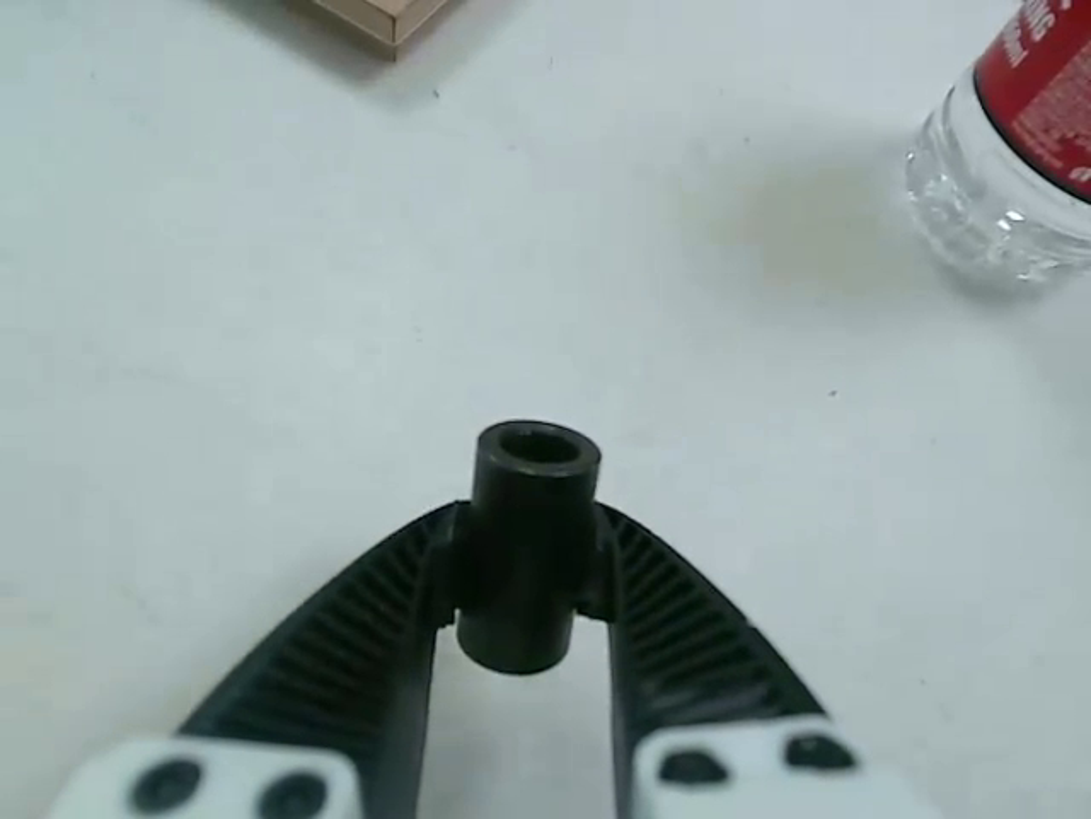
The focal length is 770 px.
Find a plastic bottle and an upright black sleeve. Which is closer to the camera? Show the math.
Plastic bottle: pixel (1010, 144), depth ≈ 21.1 cm
Upright black sleeve: pixel (532, 553), depth ≈ 11.4 cm
Comparison: 11.4 < 21.1
Answer: upright black sleeve
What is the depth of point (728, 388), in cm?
20.3
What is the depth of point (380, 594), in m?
0.10
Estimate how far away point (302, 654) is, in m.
0.09
